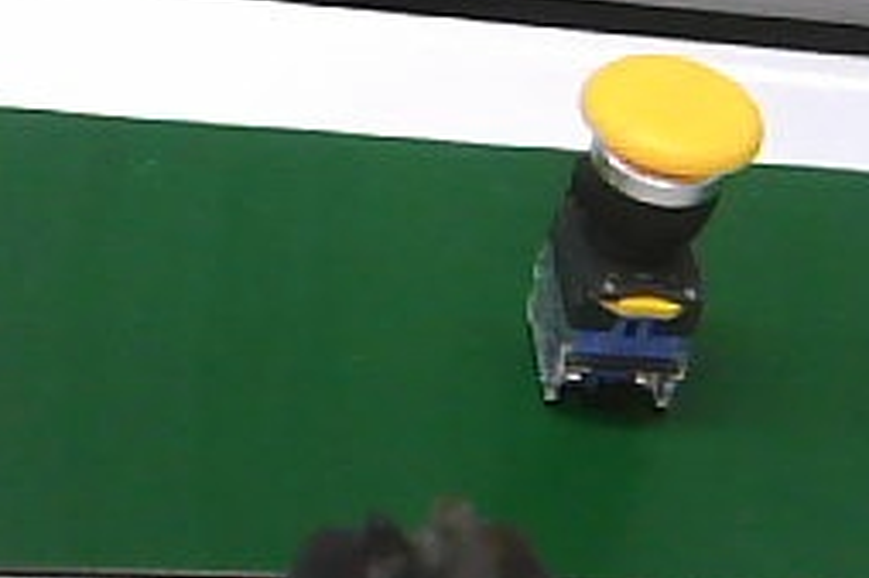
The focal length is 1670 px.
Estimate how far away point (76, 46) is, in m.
0.576
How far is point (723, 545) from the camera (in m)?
0.355
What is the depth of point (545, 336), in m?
0.377
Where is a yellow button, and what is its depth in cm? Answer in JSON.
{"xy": [675, 121], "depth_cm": 33.5}
